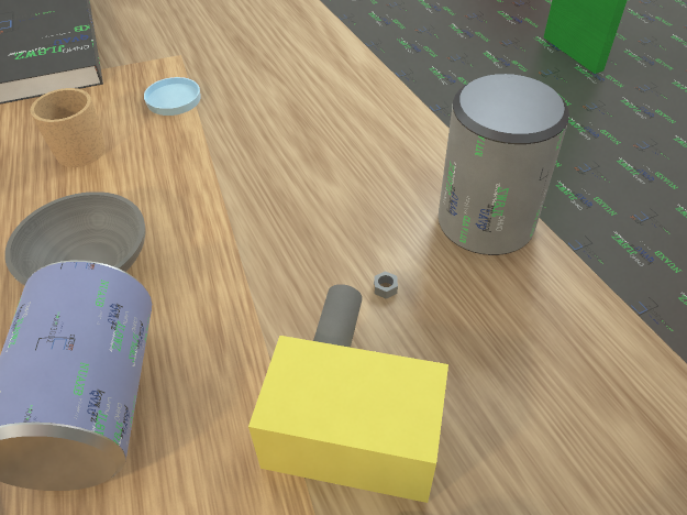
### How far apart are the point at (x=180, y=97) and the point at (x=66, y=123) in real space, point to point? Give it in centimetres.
roughly 12.6 cm

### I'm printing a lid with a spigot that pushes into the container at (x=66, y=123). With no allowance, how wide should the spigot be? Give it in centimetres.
roughly 4.1 cm

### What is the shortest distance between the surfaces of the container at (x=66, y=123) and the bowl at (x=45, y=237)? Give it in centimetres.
roughly 6.9 cm

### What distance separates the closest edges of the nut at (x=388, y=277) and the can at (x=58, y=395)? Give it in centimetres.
roughly 14.7 cm

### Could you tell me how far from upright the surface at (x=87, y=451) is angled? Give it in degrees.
roughly 0 deg

